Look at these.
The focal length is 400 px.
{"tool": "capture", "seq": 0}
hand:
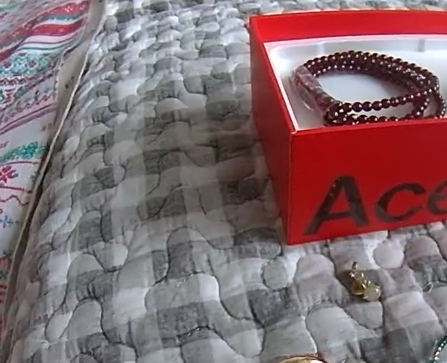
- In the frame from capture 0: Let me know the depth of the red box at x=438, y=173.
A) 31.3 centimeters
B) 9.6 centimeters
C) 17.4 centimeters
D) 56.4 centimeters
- C) 17.4 centimeters
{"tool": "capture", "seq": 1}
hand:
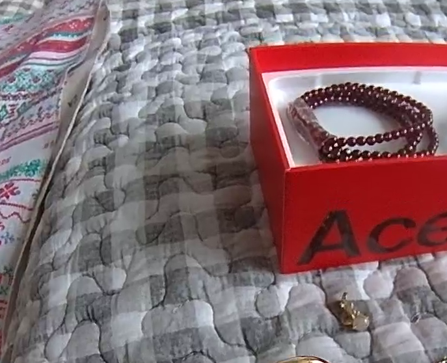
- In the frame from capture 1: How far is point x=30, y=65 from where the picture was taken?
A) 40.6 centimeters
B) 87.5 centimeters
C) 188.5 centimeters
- A) 40.6 centimeters
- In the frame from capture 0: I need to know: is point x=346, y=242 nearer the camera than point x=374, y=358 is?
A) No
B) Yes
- A) No
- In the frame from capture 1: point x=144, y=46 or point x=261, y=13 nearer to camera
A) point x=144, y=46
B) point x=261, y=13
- A) point x=144, y=46
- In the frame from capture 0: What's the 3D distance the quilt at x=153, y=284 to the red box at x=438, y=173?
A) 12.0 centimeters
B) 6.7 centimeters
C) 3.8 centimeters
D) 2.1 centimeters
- A) 12.0 centimeters
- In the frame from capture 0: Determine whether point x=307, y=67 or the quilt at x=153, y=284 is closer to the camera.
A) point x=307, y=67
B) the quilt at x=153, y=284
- B) the quilt at x=153, y=284
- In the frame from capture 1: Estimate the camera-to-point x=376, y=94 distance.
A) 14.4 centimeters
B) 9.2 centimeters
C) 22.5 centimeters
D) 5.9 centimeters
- C) 22.5 centimeters
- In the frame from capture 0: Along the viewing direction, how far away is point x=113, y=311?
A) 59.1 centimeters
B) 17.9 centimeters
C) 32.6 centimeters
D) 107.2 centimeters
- B) 17.9 centimeters
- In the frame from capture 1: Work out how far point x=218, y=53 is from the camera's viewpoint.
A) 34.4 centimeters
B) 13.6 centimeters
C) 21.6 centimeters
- A) 34.4 centimeters
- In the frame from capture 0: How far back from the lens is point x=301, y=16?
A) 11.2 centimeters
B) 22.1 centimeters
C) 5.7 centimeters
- B) 22.1 centimeters
